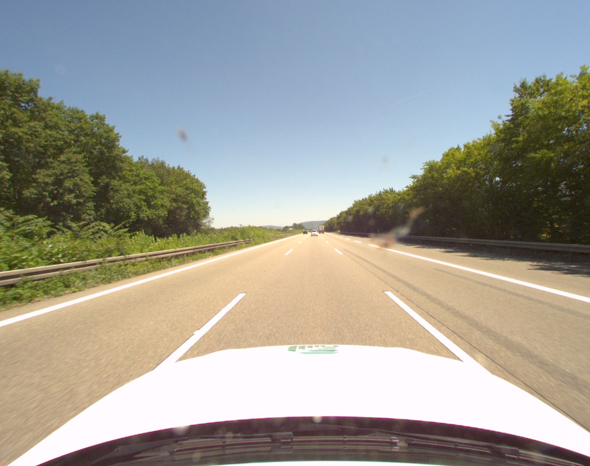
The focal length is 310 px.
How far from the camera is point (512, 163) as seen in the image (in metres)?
20.6

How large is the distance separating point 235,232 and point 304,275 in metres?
18.8

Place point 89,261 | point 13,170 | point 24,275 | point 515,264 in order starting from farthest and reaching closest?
1. point 13,170
2. point 515,264
3. point 89,261
4. point 24,275

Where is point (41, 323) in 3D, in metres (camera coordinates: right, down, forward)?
(-4.32, 1.52, 5.57)

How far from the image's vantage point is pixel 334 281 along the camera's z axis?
362 inches

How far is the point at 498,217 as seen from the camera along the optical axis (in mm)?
21865

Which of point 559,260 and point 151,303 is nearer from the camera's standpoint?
point 151,303

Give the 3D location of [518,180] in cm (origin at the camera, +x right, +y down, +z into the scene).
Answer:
(1382, -321, 1860)

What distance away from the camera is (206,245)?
20.3 meters

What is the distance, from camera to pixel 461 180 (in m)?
24.6

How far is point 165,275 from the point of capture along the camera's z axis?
11366 mm

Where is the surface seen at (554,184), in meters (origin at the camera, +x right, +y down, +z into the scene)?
(14.52, -2.65, 16.77)

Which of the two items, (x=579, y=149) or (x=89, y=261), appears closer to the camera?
(x=89, y=261)

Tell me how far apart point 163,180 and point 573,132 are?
61.1 meters

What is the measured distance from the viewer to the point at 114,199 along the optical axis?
150 feet

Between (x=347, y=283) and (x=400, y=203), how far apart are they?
3694 cm

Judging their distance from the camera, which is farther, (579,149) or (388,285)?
(579,149)

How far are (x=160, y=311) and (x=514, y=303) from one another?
22.5 feet

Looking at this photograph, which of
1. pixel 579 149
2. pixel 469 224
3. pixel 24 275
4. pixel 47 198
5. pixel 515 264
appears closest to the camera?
pixel 24 275

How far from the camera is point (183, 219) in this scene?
66.9m

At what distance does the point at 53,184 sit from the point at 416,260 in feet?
134

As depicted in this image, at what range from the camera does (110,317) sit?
5765 millimetres

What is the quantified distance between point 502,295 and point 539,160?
12.2m
